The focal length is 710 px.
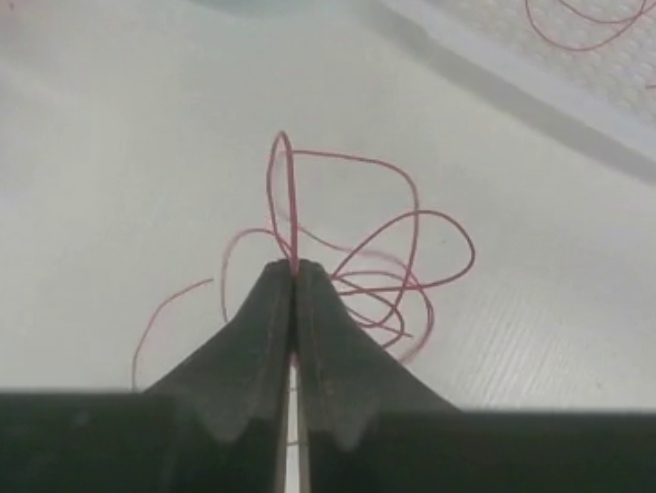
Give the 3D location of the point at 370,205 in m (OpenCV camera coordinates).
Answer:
(0.029, -0.029, 0.490)

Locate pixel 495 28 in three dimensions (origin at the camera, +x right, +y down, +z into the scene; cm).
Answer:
(11.6, -15.2, 48.6)

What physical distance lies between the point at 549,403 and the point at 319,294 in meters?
0.38

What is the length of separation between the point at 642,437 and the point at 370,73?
48.4cm

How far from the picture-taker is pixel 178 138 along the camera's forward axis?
513mm

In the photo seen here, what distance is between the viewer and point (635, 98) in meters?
0.47

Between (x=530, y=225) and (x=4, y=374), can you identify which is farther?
(x=4, y=374)

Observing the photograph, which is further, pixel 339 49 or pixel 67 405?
pixel 339 49

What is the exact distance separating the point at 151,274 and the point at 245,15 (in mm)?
203

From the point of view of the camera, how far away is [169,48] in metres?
0.52

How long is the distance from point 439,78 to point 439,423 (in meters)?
0.48

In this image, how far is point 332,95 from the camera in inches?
19.70

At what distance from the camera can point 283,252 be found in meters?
0.49

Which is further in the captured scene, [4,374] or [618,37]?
[4,374]

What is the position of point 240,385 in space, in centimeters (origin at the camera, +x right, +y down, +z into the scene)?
(-1.0, 1.6, 8.3)

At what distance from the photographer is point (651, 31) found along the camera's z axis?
47.1cm

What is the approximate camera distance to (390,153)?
492 mm

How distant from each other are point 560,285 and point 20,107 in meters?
0.42

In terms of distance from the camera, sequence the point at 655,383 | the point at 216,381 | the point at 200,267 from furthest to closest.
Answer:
the point at 200,267, the point at 655,383, the point at 216,381

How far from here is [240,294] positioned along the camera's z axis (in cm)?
49.7

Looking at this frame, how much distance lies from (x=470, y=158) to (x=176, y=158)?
0.688 feet

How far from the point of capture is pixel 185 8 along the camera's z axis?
0.52 meters

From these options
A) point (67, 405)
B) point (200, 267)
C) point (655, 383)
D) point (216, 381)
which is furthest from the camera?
point (200, 267)
